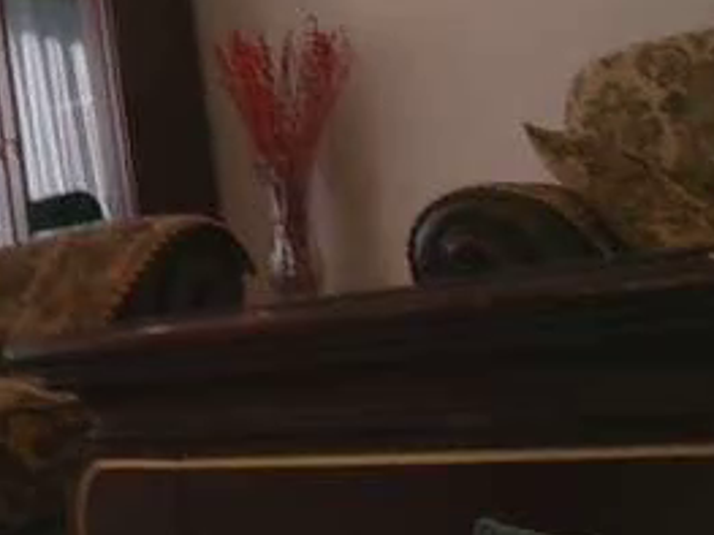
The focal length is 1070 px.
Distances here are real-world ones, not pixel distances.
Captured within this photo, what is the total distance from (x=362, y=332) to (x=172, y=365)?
0.15m

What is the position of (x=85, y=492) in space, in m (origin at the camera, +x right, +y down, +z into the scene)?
(-0.213, 0.178, 0.811)

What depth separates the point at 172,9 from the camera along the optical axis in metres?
3.16

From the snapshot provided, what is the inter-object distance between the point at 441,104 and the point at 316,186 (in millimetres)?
426

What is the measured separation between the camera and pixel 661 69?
2.36 m

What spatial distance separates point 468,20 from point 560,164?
3.251ft

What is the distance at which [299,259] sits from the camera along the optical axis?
290.8 centimetres

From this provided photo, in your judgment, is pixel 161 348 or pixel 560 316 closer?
pixel 560 316

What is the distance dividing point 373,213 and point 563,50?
25.40 inches

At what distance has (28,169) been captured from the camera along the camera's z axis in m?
3.12

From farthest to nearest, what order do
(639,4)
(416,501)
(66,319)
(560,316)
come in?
(639,4) → (66,319) → (416,501) → (560,316)

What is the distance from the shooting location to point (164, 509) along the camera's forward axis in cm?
77.0

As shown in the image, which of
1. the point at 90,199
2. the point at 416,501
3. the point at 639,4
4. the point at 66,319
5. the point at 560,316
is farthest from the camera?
the point at 90,199

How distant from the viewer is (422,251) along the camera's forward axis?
75.92 inches

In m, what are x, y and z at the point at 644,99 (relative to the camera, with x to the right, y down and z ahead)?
(0.588, -0.351, 2.361)

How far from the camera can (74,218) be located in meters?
2.99

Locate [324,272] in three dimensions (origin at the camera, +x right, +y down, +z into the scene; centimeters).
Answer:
(-10.1, 1.7, 303.9)

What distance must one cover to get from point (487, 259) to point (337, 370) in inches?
45.55

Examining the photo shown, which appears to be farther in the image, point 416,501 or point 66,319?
point 66,319

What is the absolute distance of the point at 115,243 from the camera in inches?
63.14

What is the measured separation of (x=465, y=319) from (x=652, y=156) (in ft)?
5.90

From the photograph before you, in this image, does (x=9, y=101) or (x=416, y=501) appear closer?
(x=416, y=501)

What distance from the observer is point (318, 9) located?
3.05 meters
